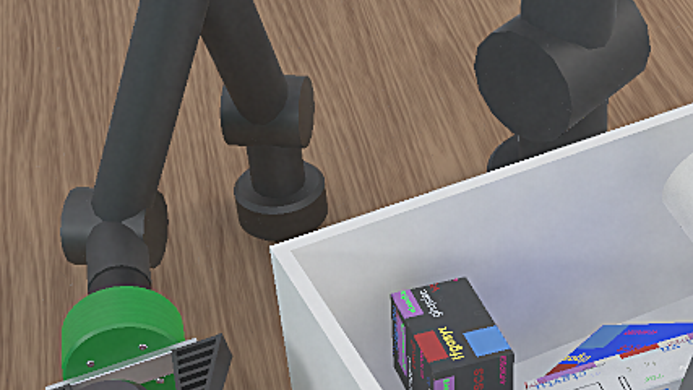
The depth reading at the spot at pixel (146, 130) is 38.6 in.
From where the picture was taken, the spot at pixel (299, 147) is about 44.0 in away.
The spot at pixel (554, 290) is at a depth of 39.4 in.
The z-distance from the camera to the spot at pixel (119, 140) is 39.0 in.
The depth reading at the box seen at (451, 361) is 33.6 in.
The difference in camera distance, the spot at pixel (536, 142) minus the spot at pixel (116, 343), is 7.4 in.
